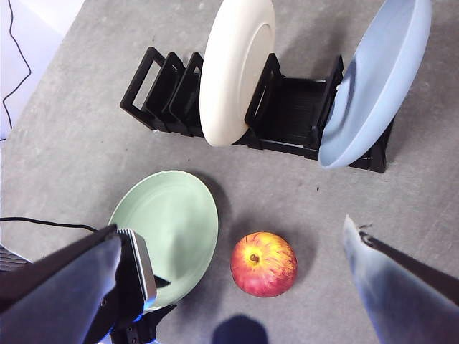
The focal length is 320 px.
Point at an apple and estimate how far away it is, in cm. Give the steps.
Position in the image: (263, 263)
Edge pixels: (230, 264), (297, 264)
Size in pixels = 297 - 230 = 67 px
True size ≈ 7.4 cm
Depth = focal length * true size / size in pixels = 320 * 7.4 / 67 = 35.3 cm
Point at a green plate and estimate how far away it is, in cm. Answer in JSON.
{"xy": [166, 226], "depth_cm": 49.4}
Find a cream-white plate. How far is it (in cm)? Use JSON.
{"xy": [237, 68], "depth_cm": 33.7}
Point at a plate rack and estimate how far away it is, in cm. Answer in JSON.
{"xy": [287, 115], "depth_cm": 47.3}
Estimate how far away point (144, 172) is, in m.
0.559
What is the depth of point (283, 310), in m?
0.380
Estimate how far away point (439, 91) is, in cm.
39.7
